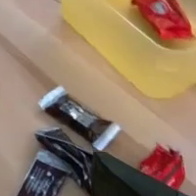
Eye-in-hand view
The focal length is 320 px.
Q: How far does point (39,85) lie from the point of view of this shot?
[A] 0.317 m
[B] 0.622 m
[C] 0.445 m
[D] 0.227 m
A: [A]
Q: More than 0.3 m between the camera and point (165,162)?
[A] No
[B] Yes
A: [A]
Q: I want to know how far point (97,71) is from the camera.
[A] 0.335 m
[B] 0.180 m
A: [A]
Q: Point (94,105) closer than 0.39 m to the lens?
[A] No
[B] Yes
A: [B]
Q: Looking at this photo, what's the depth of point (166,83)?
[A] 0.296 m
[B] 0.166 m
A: [A]
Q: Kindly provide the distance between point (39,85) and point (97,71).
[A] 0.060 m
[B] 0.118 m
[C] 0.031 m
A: [A]
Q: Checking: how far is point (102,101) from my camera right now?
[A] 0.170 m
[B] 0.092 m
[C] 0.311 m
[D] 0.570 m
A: [C]
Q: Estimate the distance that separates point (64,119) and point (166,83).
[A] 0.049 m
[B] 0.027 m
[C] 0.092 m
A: [C]
